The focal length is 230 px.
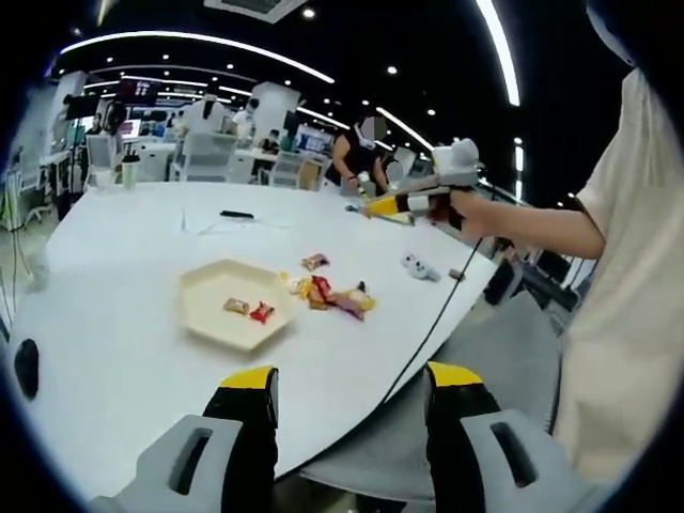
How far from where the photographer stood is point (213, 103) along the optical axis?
1.589 meters

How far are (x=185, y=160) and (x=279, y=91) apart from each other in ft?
15.275

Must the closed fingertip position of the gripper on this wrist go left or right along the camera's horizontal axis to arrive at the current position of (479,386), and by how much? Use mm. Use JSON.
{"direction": "right", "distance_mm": 59}

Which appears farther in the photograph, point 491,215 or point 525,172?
point 525,172

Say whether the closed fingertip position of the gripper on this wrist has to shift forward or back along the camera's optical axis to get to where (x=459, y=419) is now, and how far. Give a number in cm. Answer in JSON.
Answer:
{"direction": "back", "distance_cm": 6.8}

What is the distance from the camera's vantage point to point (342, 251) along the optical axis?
72.2 cm

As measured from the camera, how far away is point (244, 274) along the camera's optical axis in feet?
1.369

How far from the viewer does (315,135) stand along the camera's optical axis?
16.120ft

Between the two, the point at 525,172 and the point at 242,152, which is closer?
the point at 242,152

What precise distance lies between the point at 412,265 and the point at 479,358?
459mm

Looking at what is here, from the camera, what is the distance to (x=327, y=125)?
494.5 cm

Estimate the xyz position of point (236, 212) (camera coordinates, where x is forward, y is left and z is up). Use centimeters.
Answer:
(73.1, 39.1, 17.7)

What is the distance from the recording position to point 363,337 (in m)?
0.401

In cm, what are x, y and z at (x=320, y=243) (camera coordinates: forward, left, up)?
(72.2, 8.4, 6.0)

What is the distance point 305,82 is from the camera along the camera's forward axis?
432.5 cm

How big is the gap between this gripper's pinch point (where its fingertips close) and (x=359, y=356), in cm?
25.5

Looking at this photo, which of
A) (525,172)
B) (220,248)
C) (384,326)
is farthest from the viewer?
(525,172)

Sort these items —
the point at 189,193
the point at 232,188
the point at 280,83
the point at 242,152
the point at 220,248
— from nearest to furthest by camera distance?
the point at 220,248
the point at 189,193
the point at 232,188
the point at 242,152
the point at 280,83

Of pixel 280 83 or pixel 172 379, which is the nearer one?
pixel 172 379

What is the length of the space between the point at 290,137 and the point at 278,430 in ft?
14.374

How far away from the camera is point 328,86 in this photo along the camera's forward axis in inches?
165.93

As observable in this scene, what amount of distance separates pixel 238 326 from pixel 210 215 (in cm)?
49.2

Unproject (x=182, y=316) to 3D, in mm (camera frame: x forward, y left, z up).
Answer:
(260, 238, -80)

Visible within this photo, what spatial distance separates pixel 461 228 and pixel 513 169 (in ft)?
18.191

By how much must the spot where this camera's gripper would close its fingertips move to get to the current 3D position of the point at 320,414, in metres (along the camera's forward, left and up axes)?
(0.116, 0.031, -0.142)

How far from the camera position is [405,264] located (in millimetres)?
788

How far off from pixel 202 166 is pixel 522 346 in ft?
7.069
